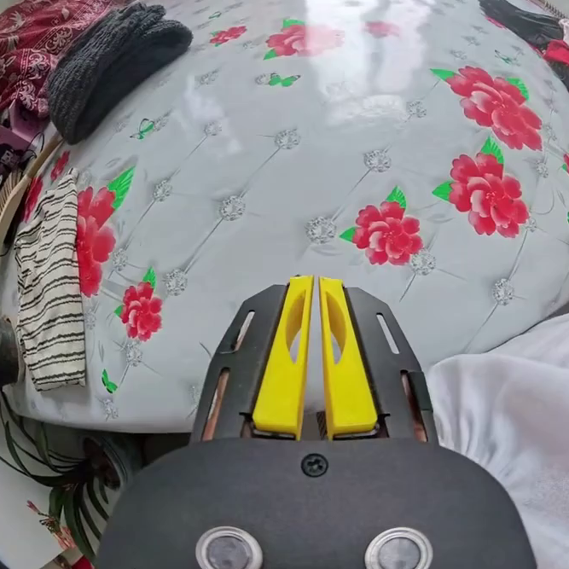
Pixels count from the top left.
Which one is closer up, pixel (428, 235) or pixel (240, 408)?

pixel (240, 408)

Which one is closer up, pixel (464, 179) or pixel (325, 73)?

pixel (464, 179)

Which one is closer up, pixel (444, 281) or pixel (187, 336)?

pixel (444, 281)

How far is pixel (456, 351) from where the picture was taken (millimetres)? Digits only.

205

